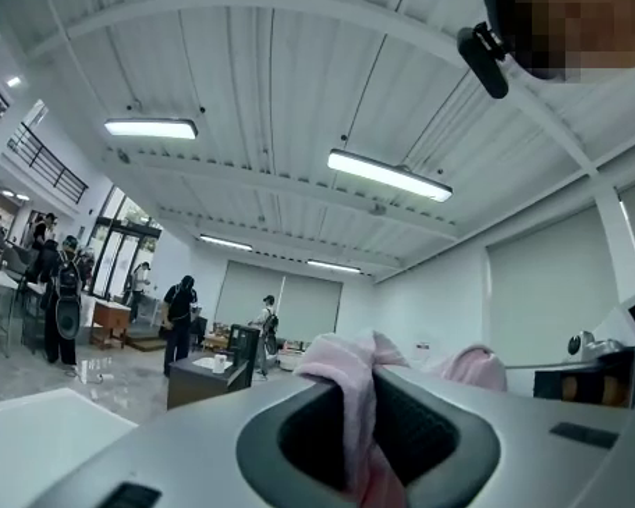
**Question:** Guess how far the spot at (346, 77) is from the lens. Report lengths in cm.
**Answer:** 131 cm, roughly.

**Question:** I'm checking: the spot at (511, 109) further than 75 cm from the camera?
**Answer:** yes

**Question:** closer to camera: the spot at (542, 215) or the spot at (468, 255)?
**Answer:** The spot at (542, 215) is in front.

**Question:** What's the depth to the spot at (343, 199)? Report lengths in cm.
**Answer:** 261 cm, roughly.

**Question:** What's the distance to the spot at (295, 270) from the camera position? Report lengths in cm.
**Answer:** The spot at (295, 270) sits about 510 cm away.

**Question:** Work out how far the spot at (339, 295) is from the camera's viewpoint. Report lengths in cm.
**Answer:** Around 512 cm.

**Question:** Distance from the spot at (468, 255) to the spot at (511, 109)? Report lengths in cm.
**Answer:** About 218 cm, straight-line.

